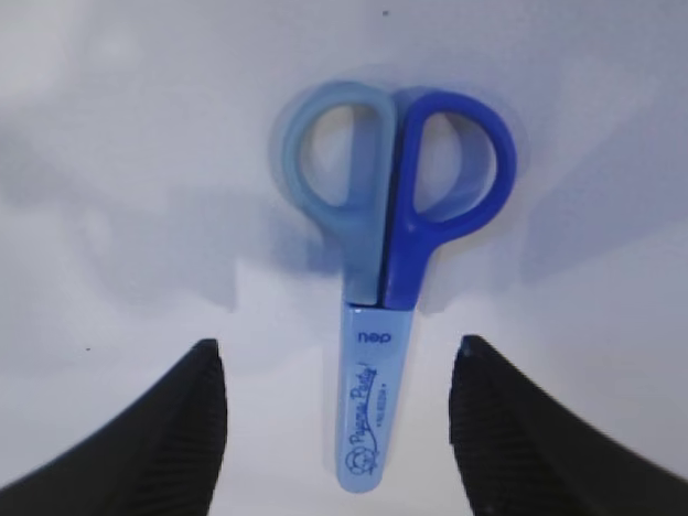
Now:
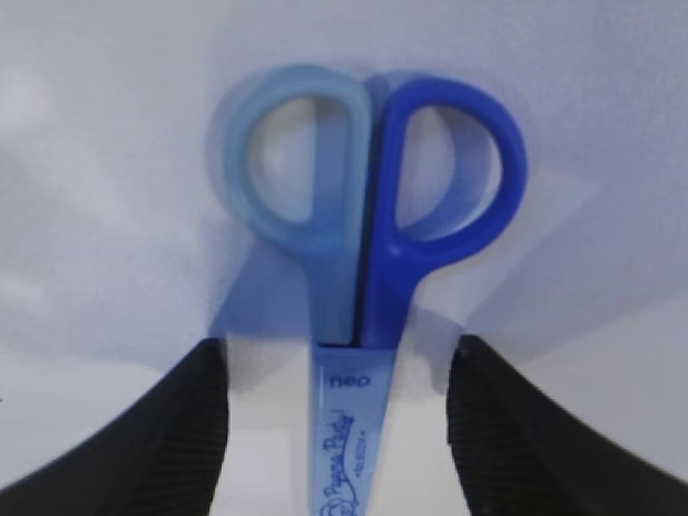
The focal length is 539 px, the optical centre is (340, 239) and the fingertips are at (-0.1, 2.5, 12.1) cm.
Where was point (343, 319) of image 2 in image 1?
[370, 282]
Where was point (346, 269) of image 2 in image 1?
[374, 243]
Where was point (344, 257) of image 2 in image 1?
[373, 233]
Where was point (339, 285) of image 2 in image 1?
[367, 255]
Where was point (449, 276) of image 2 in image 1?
[457, 255]
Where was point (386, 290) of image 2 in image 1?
[405, 261]
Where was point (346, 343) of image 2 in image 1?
[372, 303]
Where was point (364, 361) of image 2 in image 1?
[386, 320]
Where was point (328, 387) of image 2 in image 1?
[355, 340]
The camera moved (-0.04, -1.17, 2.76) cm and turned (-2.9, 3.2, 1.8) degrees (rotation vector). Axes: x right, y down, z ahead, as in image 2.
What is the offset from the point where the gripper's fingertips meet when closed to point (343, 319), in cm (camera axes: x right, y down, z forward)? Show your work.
Same point in image 1: (370, 282)
Lens distortion: small
Without the rotation = (370, 282) rotated by (2.9, -3.2, -1.8) degrees = (341, 254)
Parallax in y = 254 − 319 = -65 px
Pixels from centre = 254 − 239 = 15 px
Depth = (focal length × move down − pixels from centre × move ahead) ÷ parallax = (539 × (-1.17) − 15 × 2.76) ÷ (-65) = (-630.63 − 41.4) ÷ (-65) = -672.03 ÷ (-65) = 10.3 cm
Right of the camera = (x − centre x) × depth ÷ focal length = (343 − 340) × 10.3 ÷ 539 = 0.1 cm
Down from the camera = (y − centre y) × depth ÷ focal length = (319 − 239) × 10.3 ÷ 539 = 1.5 cm
Offset = (right, down, depth) − fingertips = (0.1, 1.5, 10.3) − (-0.1, 2.5, 12.1) = (0.2, -1.0, -1.8) cm
Between the fingers? maybe
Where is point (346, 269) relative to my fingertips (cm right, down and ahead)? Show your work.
Same point in image 1: (374, 243)
Lens distortion: small
Without the rotation = (374, 243) rotated by (2.9, -3.2, -1.8) degrees = (344, 215)
Parallax in y = 215 − 269 = -54 px
Pixels from centre = 215 − 239 = -24 px
Depth = (focal length × move down − pixels from centre × move ahead) ÷ parallax = (539 × (-1.17) − (-24) × 2.76) ÷ (-54) = (-630.63 − (-66.24)) ÷ (-54) = -564.39 ÷ (-54) = 10.5 cm
Right of the camera = (x − centre x) × depth ÷ focal length = (346 − 340) × 10.5 ÷ 539 = 0.1 cm
Down from the camera = (y − centre y) × depth ÷ focal length = (269 − 239) × 10.5 ÷ 539 = 0.6 cm
Offset = (right, down, depth) − fingertips = (0.1, 0.6, 10.5) − (-0.1, 2.5, 12.1) = (0.2, -1.9, -1.6) cm
Between the fingers? no
